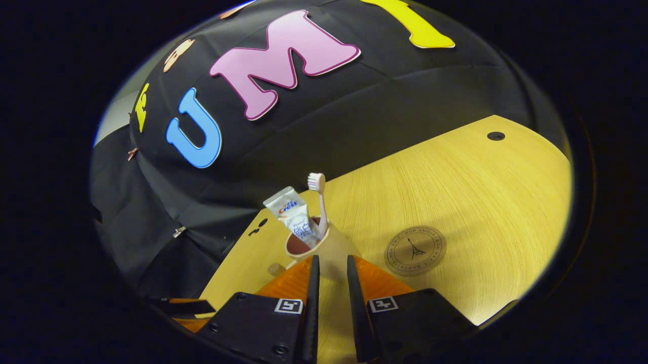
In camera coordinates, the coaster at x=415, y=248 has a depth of 19 centimetres.
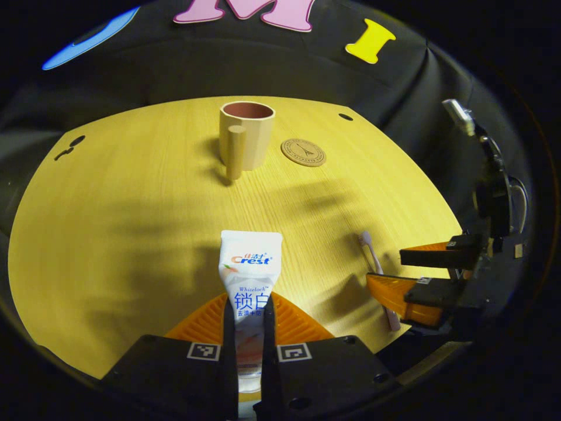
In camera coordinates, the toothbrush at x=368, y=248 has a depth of 26 centimetres.
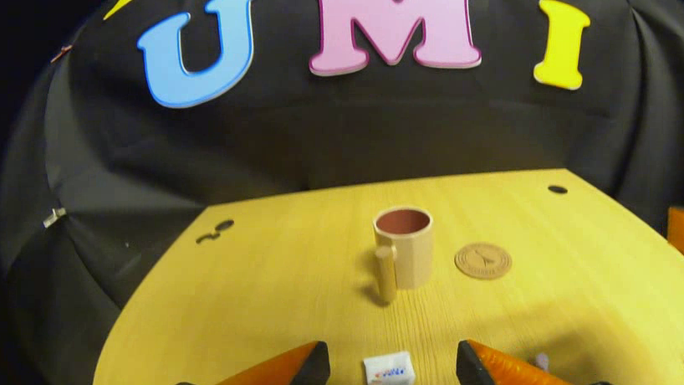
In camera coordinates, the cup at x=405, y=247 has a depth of 30 centimetres.
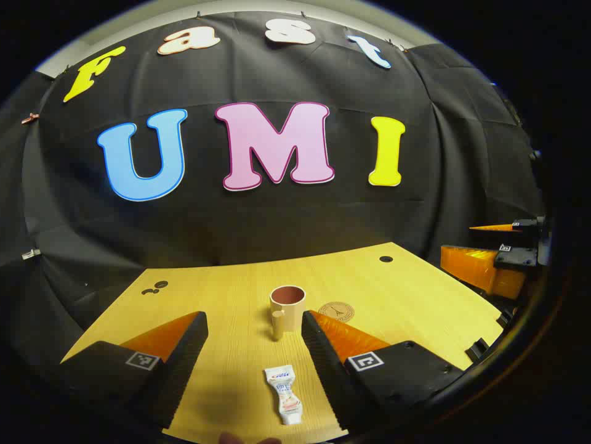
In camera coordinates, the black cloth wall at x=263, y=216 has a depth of 63 centimetres.
